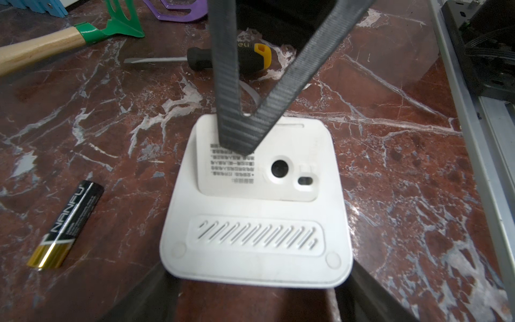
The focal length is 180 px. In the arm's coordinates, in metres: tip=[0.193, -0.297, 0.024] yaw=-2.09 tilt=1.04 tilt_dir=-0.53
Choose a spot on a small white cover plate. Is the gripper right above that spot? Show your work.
Small white cover plate: at (278, 184)
Where the gripper would land: (257, 262)
Offset right in the image: about 0.010 m
Offset up in the image: about 0.027 m
Image right, in the arm's axes = (cos(yaw), sin(yaw)) = (cos(-2.09), sin(-2.09)) = (-0.496, -0.868)
Image up, in the arm's axes = (-sin(yaw), cos(yaw)) = (0.868, -0.496)
Move = offset right * image right + offset up * image up = 0.010 * (-0.496, -0.868) + 0.027 * (0.868, -0.496) = (0.018, -0.022) m
Goal = tip + move = (0.193, -0.297) + (0.018, -0.022) = (0.211, -0.319) m
Length of the move = sqrt(0.018^2 + (-0.022)^2) = 0.028 m
Lined up (within 0.02 m)? 0.028 >= 0.02, so no
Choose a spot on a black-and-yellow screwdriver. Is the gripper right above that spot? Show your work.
Black-and-yellow screwdriver: at (253, 60)
Where the gripper would land: (257, 262)
Offset right in the image: about -0.003 m
Offset up in the image: about 0.169 m
Image right, in the arm's axes = (cos(yaw), sin(yaw)) = (cos(-2.09), sin(-2.09)) = (-0.496, -0.868)
Image up, in the arm's axes = (-sin(yaw), cos(yaw)) = (0.868, -0.496)
Move = offset right * image right + offset up * image up = -0.003 * (-0.496, -0.868) + 0.169 * (0.868, -0.496) = (0.148, -0.081) m
Goal = tip + move = (0.193, -0.297) + (0.148, -0.081) = (0.341, -0.378) m
Length of the move = sqrt(0.148^2 + (-0.081)^2) = 0.169 m
Lined up (within 0.02 m)? 0.169 >= 0.02, so no
